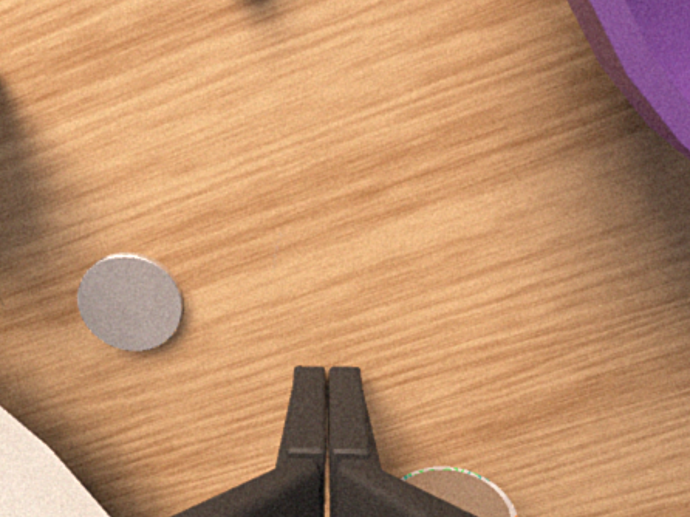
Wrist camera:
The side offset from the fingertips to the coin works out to 38 millimetres left.
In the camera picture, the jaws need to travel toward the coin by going up.
